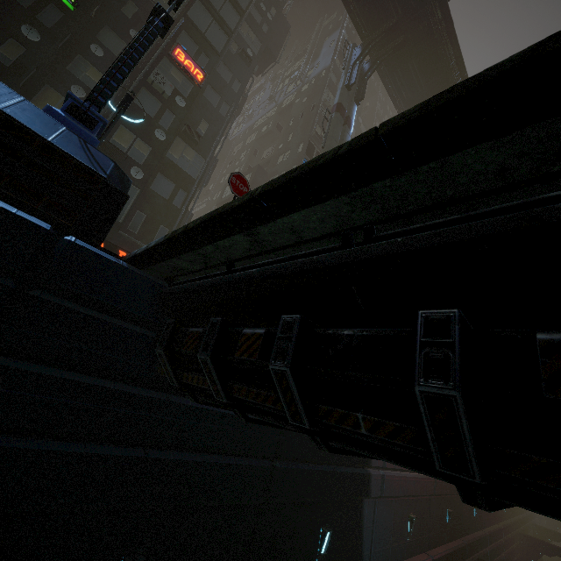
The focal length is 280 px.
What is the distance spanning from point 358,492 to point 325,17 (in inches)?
2093

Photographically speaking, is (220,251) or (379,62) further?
(379,62)

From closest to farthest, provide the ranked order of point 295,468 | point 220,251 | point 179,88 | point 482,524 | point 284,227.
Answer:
point 284,227 → point 220,251 → point 295,468 → point 179,88 → point 482,524

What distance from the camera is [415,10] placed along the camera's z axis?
20.4 metres

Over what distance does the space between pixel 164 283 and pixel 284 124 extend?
37.1 meters

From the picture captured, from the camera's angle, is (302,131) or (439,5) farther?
(302,131)

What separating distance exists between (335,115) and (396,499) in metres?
22.5

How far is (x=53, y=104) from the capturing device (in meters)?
14.0

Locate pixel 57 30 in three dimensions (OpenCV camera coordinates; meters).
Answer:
(-10.40, -11.67, 13.08)

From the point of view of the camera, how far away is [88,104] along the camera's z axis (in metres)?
6.11

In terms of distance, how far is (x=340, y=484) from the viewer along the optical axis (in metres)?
8.52

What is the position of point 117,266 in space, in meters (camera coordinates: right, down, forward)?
(-2.78, -0.23, 4.80)

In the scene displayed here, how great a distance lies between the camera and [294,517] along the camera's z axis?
731 centimetres

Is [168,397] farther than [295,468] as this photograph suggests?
No

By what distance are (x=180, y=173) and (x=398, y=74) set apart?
20795 millimetres

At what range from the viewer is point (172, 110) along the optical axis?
55.3 ft

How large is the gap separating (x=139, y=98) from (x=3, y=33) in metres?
5.41

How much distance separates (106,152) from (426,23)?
24.3 metres

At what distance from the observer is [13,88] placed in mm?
11930

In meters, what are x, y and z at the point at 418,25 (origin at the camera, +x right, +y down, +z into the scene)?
(10.38, -19.15, 21.09)

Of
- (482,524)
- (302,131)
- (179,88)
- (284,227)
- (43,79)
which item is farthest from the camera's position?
(302,131)

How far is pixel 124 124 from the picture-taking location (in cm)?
1476

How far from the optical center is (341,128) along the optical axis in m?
20.3
